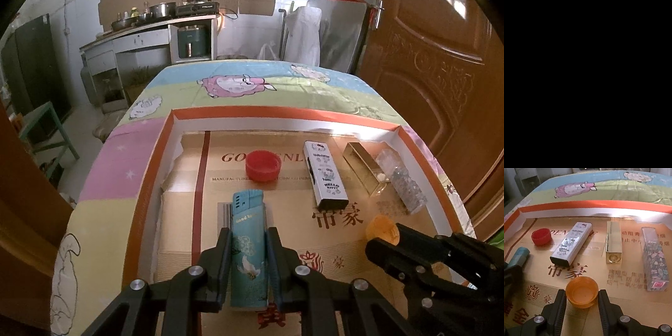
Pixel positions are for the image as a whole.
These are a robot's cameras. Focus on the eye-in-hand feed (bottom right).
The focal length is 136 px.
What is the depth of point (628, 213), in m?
0.19
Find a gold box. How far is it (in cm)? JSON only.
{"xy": [614, 244], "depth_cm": 14.6}
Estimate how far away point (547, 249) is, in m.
0.19
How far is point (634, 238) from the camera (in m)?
0.17
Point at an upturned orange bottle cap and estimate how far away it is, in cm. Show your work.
Location: (582, 299)
Opposite edges: (578, 308), (584, 276)
Size in pixels = √((584 − 578)² + (308 − 276)²) = 33 px
Real size ≈ 3.0 cm
Distance = focal length × real size / size in pixels = 136 × 3.0 / 33 = 12.4 cm
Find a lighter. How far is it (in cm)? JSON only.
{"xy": [521, 254], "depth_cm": 16.9}
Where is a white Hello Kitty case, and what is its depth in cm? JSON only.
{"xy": [571, 244], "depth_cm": 16.4}
